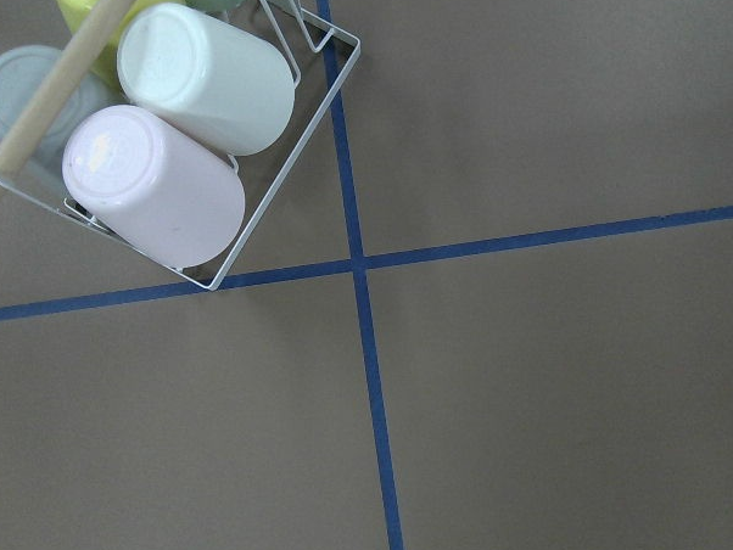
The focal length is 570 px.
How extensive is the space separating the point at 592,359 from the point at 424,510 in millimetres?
163

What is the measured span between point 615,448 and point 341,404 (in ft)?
0.653

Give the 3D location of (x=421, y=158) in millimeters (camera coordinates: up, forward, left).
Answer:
(90, 438, -43)

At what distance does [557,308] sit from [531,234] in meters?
0.059

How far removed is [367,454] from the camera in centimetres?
40.8

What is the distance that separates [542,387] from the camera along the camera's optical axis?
411 millimetres

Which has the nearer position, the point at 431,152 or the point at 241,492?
the point at 241,492

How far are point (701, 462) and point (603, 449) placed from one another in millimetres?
70

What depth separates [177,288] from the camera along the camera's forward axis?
0.430 metres

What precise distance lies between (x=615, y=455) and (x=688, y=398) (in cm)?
6.8

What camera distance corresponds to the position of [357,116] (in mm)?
445

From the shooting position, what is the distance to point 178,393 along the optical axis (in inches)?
16.50

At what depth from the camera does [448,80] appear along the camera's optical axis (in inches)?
17.55

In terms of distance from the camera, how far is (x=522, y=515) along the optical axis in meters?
0.399

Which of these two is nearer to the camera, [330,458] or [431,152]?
[330,458]

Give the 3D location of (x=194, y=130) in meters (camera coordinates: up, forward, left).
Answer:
(0.079, 0.311, 0.094)

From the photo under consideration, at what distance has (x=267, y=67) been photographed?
1.076 ft

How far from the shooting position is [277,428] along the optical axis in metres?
0.413

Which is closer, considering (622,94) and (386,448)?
(386,448)

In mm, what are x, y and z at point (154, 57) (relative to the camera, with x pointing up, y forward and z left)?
(110, 289, 108)

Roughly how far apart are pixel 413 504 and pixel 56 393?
0.275 meters
